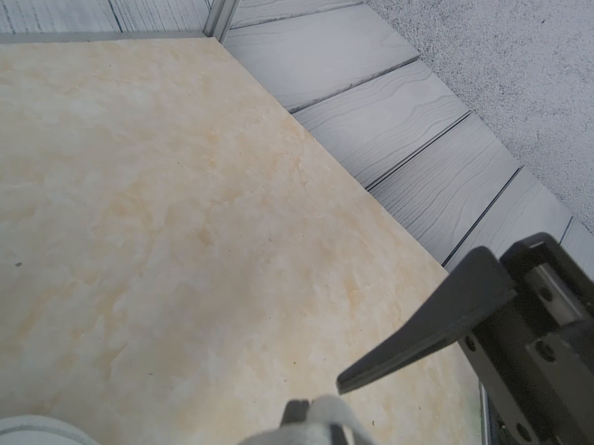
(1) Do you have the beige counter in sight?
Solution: Yes.
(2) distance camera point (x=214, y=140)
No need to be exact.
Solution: 429 millimetres.
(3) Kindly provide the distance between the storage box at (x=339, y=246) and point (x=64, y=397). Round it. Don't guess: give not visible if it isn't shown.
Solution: not visible
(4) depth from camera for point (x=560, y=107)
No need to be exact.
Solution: 511 millimetres.
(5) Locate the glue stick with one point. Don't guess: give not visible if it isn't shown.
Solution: not visible
